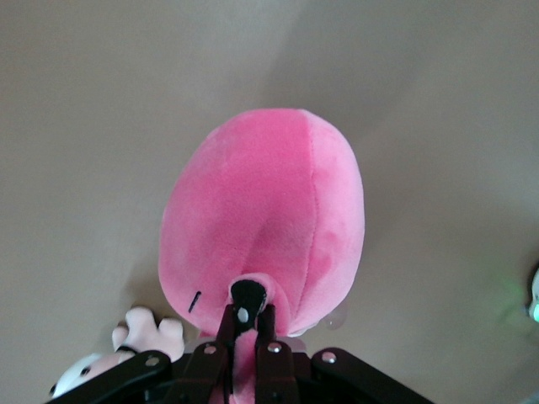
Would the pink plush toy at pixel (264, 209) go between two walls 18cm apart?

Yes

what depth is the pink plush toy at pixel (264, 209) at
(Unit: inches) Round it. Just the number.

7

